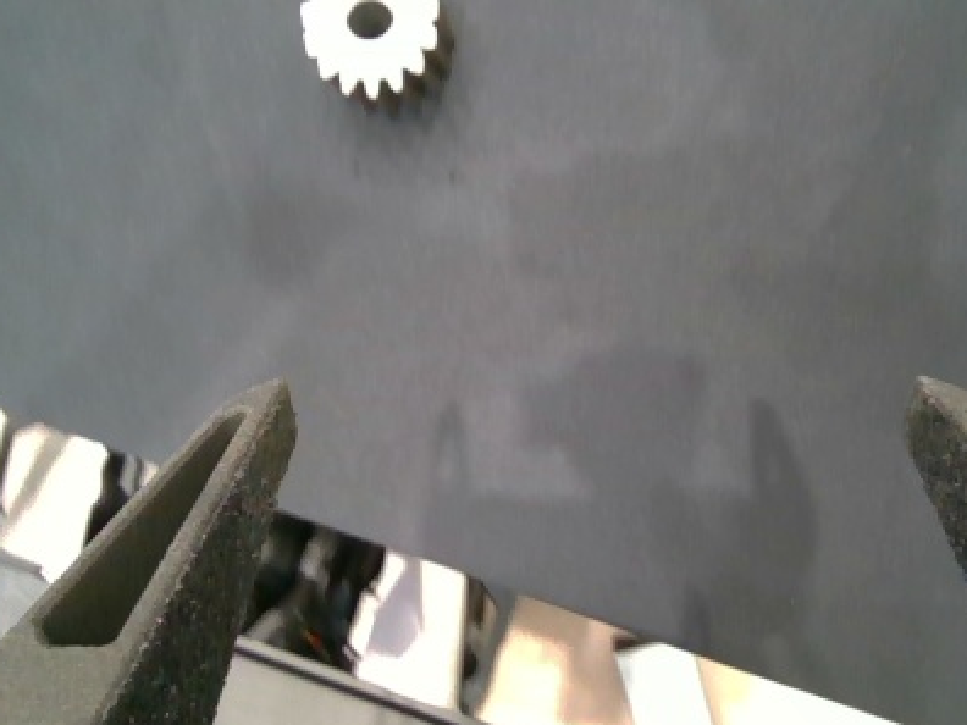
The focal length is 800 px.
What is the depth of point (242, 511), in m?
0.106
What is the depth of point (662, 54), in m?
0.251
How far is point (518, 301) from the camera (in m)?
0.265
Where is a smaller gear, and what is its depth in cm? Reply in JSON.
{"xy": [377, 40], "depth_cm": 23.5}
